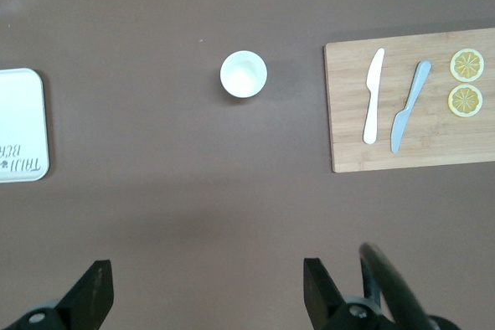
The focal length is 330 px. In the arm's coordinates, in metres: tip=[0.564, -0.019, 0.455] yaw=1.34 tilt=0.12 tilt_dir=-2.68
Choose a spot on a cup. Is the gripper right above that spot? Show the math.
Cup: at (242, 73)
Spot straight below the gripper: (239, 170)
Gap right in the picture ≈ 0.010 m
Gap up in the picture ≈ 0.171 m
Picture right, in the arm's axes = (cos(yaw), sin(yaw)) = (cos(1.34), sin(1.34)) = (0.229, 0.973)
Picture up, in the arm's axes = (-sin(yaw), cos(yaw)) = (-0.973, 0.229)
Move = gap right × picture right + gap up × picture up = 0.010 × (0.229, 0.973) + 0.171 × (-0.973, 0.229) = (-0.164, 0.049) m
Goal = tip + move = (0.564, -0.019) + (-0.164, 0.049) = (0.400, 0.030) m
Distance to move = √((-0.164)² + 0.049²) = 0.171 m
Lined up (within 0.02 m)? 0.171 ≥ 0.02, so no
